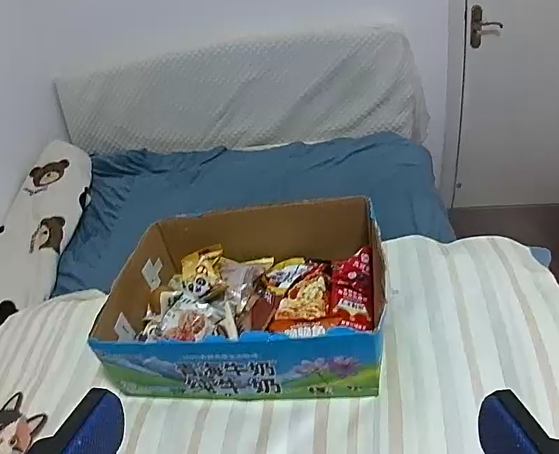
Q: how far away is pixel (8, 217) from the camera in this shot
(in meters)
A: 1.441 meters or so.
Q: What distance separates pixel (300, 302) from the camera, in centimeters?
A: Approximately 53.5 centimeters.
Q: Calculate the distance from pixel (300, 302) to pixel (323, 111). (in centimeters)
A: 138.6 centimeters or so.
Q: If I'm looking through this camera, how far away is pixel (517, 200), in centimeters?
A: Roughly 206.8 centimeters.
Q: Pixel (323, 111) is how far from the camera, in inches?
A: About 70.1 inches from the camera.
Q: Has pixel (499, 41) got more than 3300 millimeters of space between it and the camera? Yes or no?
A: no
